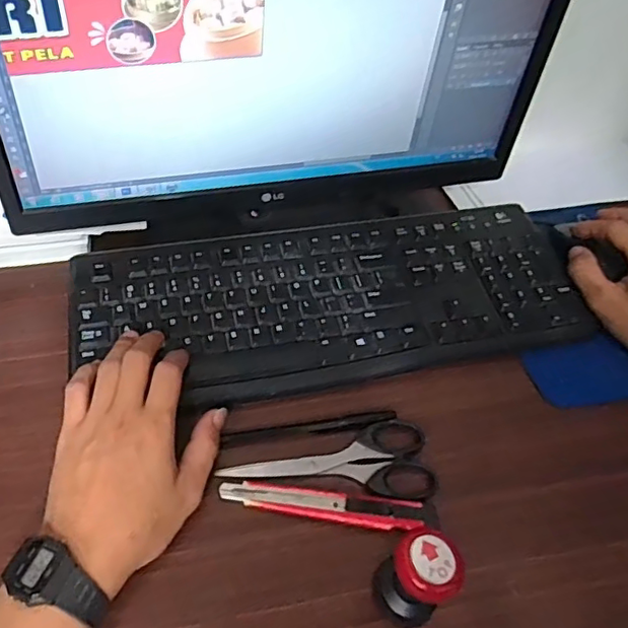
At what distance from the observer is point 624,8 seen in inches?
26.19

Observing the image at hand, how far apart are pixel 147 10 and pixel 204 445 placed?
29.7cm

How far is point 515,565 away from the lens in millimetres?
431

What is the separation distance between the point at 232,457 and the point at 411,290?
0.211 m

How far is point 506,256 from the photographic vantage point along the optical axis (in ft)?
1.825

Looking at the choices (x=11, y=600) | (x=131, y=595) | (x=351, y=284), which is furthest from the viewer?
(x=351, y=284)

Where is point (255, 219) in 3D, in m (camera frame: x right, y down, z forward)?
(-0.063, -0.099, 0.573)

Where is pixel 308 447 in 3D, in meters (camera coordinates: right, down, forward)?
(-0.008, 0.096, 0.448)

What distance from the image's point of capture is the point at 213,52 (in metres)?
0.368

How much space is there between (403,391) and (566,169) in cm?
45.7

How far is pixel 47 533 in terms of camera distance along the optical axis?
353mm

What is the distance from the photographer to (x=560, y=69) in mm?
734

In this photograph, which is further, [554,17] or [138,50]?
[554,17]

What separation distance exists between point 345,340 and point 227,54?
9.64 inches

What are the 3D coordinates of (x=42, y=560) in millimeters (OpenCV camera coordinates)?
(-157, 138, 328)

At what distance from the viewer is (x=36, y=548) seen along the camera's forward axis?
33.2 cm

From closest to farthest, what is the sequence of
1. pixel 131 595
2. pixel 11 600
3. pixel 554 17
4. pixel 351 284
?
pixel 11 600 < pixel 131 595 < pixel 554 17 < pixel 351 284

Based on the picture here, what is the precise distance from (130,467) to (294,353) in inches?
6.32

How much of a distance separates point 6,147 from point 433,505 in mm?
395

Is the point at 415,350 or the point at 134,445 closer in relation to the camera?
the point at 134,445

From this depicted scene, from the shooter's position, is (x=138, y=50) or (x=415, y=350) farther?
(x=415, y=350)

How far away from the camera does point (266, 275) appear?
503mm

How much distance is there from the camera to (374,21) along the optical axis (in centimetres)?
43.7
